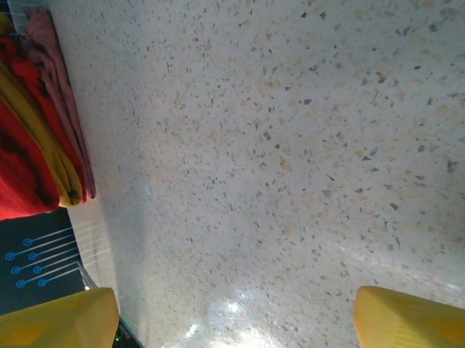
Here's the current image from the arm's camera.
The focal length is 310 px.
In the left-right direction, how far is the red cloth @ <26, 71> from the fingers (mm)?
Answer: 236 to the left
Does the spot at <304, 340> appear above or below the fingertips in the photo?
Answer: below
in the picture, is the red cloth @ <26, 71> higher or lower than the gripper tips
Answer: higher
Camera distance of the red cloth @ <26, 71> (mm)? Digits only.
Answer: 343
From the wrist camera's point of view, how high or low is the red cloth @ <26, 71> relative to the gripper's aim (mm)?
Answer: 41 up
